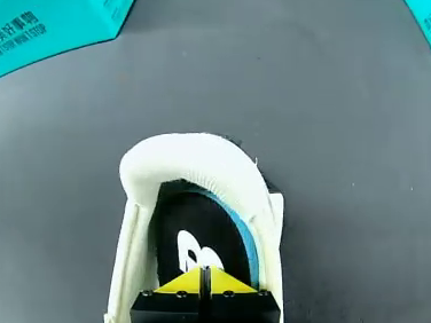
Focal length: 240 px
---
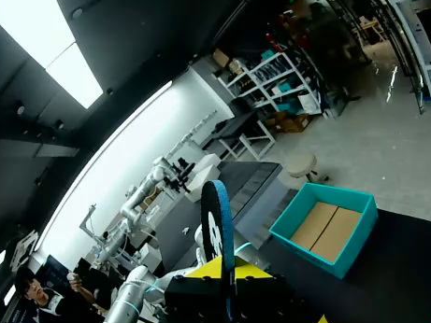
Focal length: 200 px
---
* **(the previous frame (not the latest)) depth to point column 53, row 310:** 169 millimeters
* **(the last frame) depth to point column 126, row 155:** 4364 millimeters
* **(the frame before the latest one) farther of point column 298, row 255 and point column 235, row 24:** point column 235, row 24
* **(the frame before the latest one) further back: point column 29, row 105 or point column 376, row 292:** point column 29, row 105
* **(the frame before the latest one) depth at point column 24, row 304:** 173 millimeters
